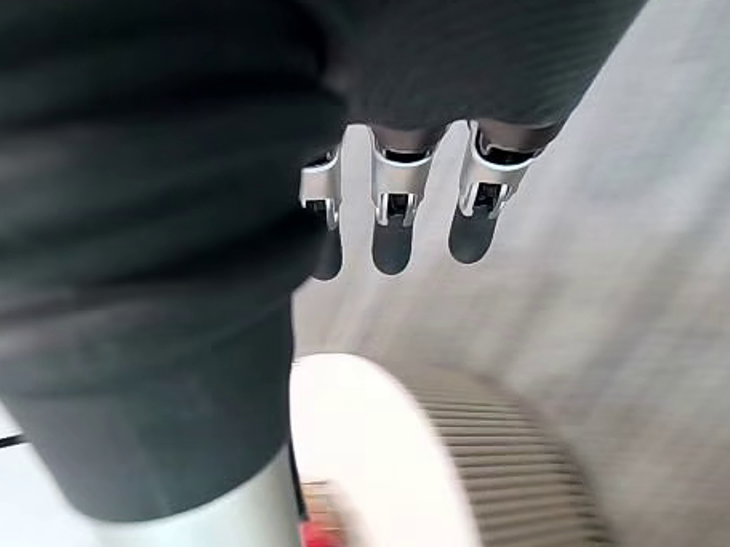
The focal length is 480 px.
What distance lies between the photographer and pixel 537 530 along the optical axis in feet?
1.664

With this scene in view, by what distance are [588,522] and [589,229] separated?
0.385 metres

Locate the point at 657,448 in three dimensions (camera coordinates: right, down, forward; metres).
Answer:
(0.354, 0.214, 0.589)

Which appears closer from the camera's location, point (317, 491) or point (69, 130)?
point (69, 130)

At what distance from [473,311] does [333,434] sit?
33.6cm

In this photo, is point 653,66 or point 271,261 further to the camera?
point 653,66

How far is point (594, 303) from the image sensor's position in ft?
2.239

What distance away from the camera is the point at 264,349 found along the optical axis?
69 mm

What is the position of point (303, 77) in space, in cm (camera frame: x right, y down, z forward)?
(-0.8, -2.5, 6.4)

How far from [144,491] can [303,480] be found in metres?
0.710

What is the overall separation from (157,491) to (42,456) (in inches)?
0.63

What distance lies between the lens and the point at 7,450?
1053 millimetres

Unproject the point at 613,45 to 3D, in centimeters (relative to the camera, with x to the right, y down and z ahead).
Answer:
(4.2, -3.9, 8.7)

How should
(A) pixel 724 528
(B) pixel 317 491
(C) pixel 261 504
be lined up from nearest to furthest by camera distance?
(C) pixel 261 504, (A) pixel 724 528, (B) pixel 317 491

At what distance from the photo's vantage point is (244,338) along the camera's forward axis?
0.211 ft

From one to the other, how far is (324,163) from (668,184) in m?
0.632

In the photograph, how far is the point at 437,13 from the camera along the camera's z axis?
7.1 cm

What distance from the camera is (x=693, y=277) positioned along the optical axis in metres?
0.585

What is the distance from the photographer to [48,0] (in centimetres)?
4.2

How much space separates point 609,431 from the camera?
25.15 inches

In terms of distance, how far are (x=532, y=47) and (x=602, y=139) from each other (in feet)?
2.354

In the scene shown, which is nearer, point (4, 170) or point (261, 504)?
point (4, 170)

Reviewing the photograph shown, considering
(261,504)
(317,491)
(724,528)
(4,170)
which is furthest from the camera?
(317,491)
